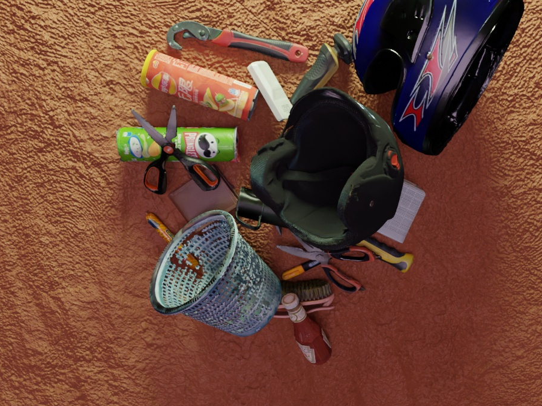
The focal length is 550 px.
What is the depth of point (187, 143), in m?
1.050
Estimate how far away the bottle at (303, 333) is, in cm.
116.2
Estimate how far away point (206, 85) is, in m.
1.016
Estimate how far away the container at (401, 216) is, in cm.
110.1
